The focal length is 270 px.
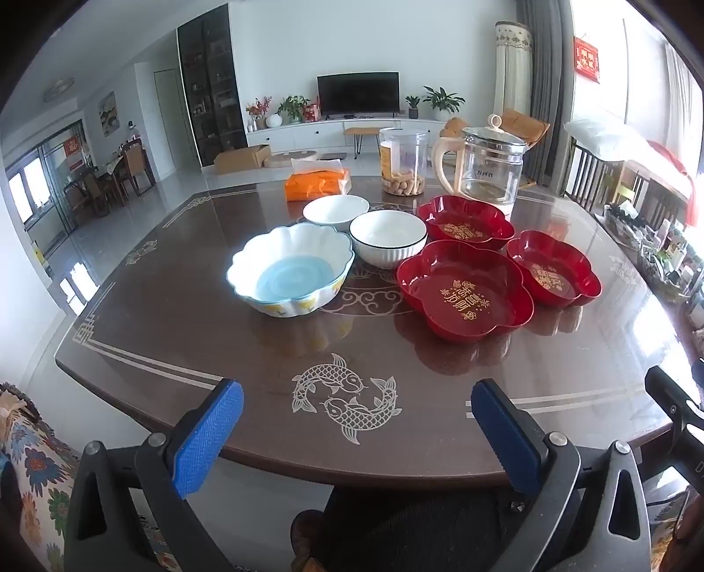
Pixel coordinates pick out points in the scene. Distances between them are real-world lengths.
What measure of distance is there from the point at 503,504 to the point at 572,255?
420 mm

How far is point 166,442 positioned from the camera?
0.060 metres

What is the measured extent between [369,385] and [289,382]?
8.7 cm

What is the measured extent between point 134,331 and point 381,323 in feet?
1.329

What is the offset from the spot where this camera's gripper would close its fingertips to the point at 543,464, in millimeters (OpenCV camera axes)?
(52, 10, -79)

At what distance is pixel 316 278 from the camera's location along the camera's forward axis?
0.385m

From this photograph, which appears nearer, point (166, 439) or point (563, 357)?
point (166, 439)

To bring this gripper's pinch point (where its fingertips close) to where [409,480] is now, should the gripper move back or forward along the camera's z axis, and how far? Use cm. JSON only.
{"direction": "forward", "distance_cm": 7.2}

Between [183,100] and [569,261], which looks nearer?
[569,261]

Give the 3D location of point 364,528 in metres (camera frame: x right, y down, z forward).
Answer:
(0.008, 0.224, 0.200)

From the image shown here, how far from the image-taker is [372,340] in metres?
0.315

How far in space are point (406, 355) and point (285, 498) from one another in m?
0.709

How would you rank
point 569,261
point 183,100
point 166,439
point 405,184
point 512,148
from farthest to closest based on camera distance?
point 183,100
point 405,184
point 512,148
point 569,261
point 166,439

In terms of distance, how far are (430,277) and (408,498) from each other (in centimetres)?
28.4

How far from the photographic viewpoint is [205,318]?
1.162 feet

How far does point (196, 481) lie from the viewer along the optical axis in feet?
0.199

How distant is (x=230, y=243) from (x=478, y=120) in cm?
298.6

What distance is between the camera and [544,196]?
2.072 feet

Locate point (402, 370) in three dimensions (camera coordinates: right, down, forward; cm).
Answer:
(5.0, 7.3, 28.4)

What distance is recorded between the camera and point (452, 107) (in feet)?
7.055

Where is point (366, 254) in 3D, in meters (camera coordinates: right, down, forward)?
(0.014, -0.066, 0.364)

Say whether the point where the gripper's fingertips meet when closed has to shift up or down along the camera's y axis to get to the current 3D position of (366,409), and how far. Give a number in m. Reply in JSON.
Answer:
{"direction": "down", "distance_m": 0.071}

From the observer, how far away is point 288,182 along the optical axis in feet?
1.895

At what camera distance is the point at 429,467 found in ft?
0.680

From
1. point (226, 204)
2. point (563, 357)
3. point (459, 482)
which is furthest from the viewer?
point (226, 204)

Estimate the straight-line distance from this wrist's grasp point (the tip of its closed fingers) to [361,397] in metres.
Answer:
0.147
